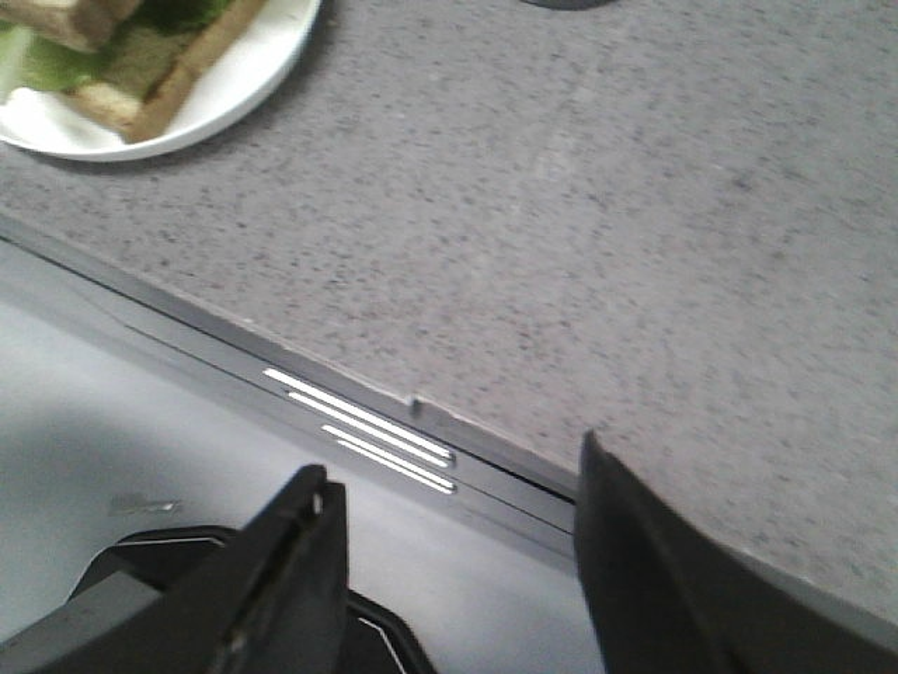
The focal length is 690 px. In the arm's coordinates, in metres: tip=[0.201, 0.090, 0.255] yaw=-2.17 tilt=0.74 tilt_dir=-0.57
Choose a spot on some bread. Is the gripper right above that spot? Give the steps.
Bread: at (79, 24)
Spot straight below the gripper: (480, 590)
Gap right in the picture ≈ -0.135 m
Gap up in the picture ≈ 0.180 m
Picture right, in the arm's axes = (cos(yaw), sin(yaw)) = (cos(-2.17), sin(-2.17)) = (-0.564, -0.826)
Picture up, in the arm's axes = (-sin(yaw), cos(yaw)) = (0.826, -0.564)
Move = gap right × picture right + gap up × picture up = -0.135 × (-0.564, -0.826) + 0.180 × (0.826, -0.564) = (0.225, 0.010) m
Goal = tip + move = (0.201, 0.090) + (0.225, 0.010) = (0.426, 0.100) m
Length of the move = √(0.225² + 0.010²) = 0.225 m
Lined up (within 0.02 m)? 0.225 ≥ 0.02, so no
